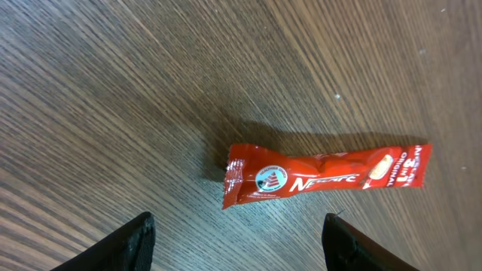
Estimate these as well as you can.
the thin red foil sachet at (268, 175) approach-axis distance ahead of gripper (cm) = 2.4
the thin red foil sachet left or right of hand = right
